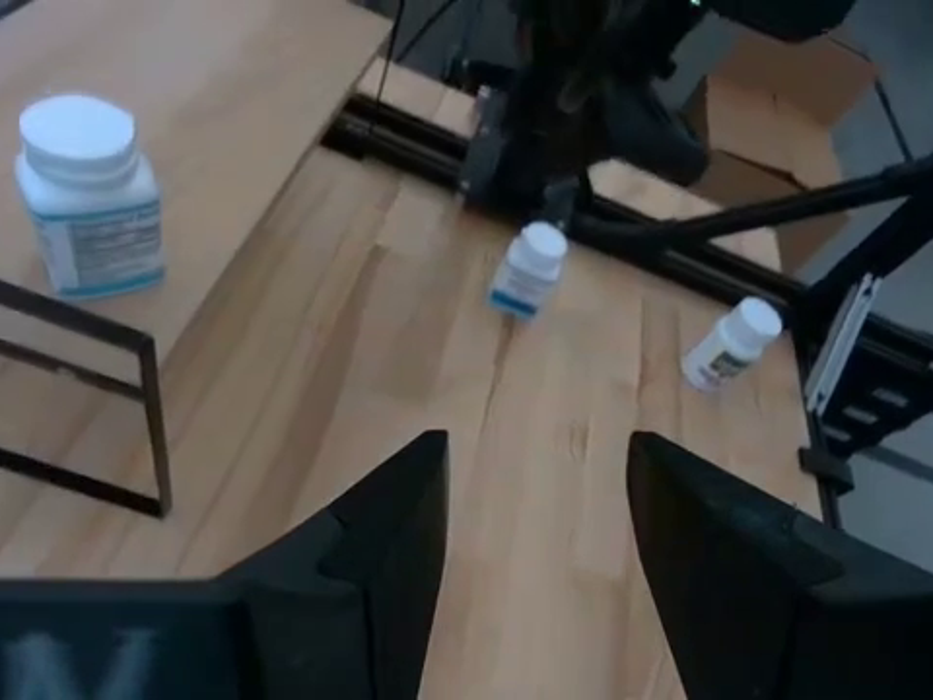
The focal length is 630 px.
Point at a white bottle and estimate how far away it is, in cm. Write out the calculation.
Position in the image: (86, 181)
Edge pixels: (58, 96), (122, 290)
Size in the image = √((122 - 58)² + (290 - 96)²) = 204 px
Real size ≈ 8.7 cm
Distance = focal length × real size / size in the image = 630 × 8.7 / 204 = 26.9 cm
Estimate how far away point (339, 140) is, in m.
0.646
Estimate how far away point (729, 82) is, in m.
2.421
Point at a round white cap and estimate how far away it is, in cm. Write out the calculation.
Position in the image: (751, 323)
Edge pixels: (736, 307), (771, 341)
Size in the image = √((771 - 736)² + (341 - 307)²) = 49 px
Real size ≈ 4.3 cm
Distance = focal length × real size / size in the image = 630 × 4.3 / 49 = 55.3 cm
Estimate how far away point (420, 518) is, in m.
0.078
